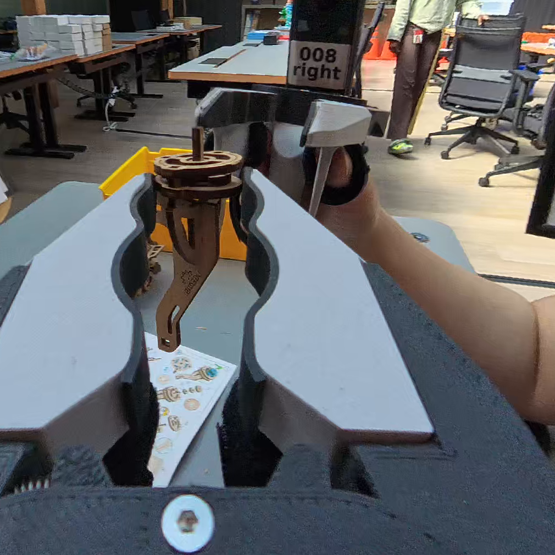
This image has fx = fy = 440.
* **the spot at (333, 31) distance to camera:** 0.272 metres
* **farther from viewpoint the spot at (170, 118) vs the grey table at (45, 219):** the spot at (170, 118)
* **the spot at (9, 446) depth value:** 0.060 metres
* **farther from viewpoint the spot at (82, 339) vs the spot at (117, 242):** the spot at (117, 242)
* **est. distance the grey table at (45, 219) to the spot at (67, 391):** 0.754 metres
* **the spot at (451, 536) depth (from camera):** 0.061 metres
